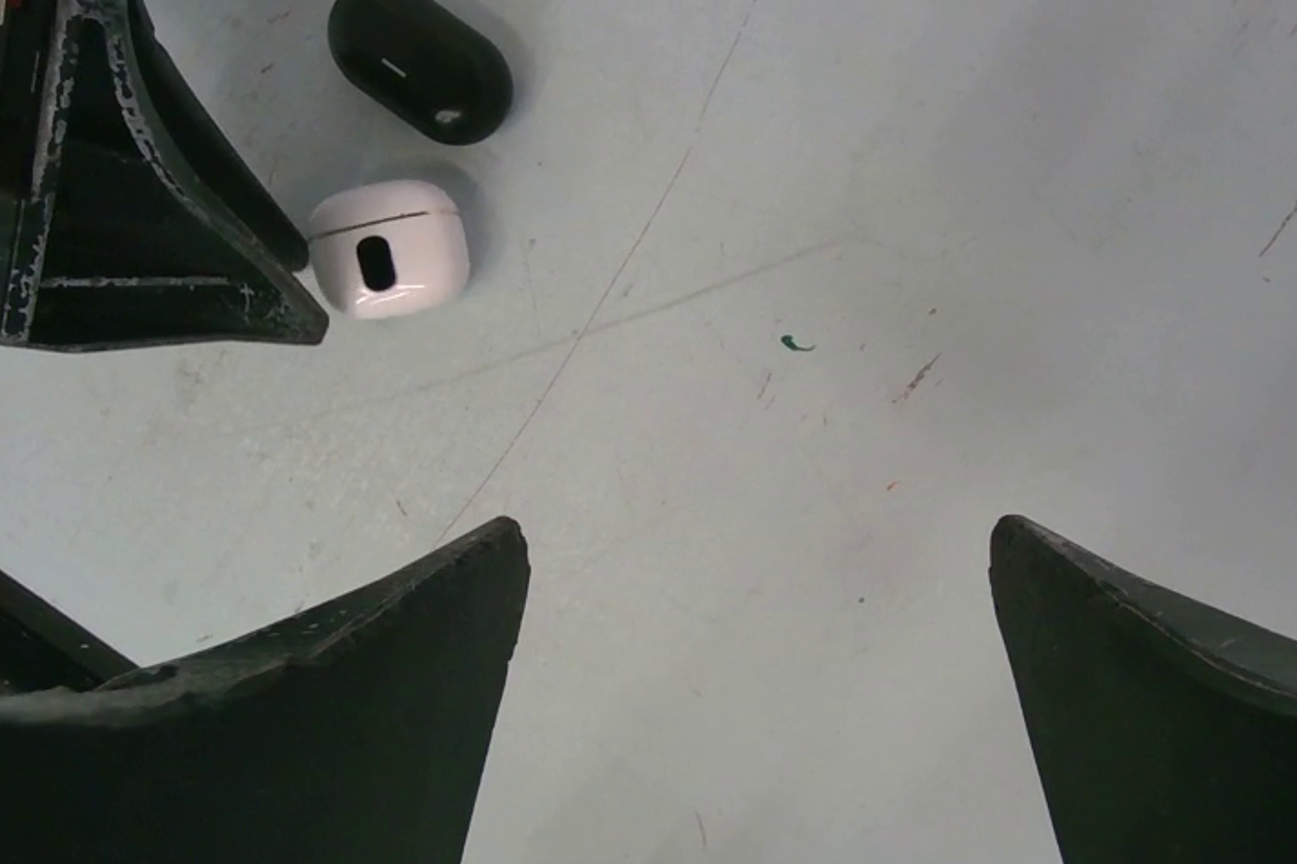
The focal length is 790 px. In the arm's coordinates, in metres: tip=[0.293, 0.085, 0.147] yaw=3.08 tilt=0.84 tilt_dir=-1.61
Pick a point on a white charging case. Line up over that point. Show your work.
White charging case: at (390, 237)
Where the gripper would land: (771, 470)
Gap right in the image ≈ -0.131 m
Gap up in the image ≈ 0.084 m
Image right, in the arm's axes = (cos(yaw), sin(yaw)) = (cos(3.08), sin(3.08)) = (-0.998, 0.062)
Image up, in the arm's axes = (-sin(yaw), cos(yaw)) = (-0.062, -0.998)
Move = gap right × image right + gap up × image up = -0.131 × (-0.998, 0.062) + 0.084 × (-0.062, -0.998) = (0.126, -0.092) m
New position = tip + move = (0.293, 0.085) + (0.126, -0.092) = (0.419, -0.007) m
Length of the move = √(0.126² + (-0.092)²) = 0.156 m
Lined up before the move (within 0.02 m)? 0.156 ≥ 0.02, so no
